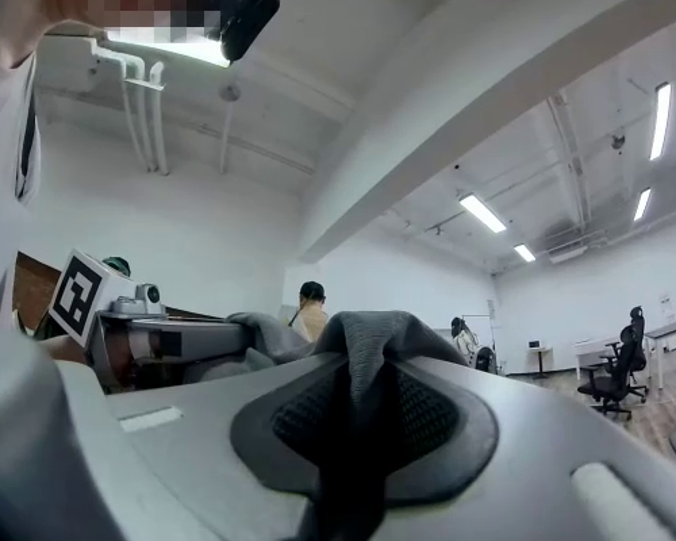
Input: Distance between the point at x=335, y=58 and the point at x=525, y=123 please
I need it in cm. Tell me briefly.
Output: roughly 237 centimetres
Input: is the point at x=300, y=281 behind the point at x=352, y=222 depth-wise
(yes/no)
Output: Yes
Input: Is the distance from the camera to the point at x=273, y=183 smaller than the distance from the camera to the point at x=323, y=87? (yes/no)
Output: No
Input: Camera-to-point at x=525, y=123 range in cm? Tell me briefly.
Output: Looks like 149 centimetres.
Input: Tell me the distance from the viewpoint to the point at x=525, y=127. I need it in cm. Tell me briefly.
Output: Roughly 153 centimetres.
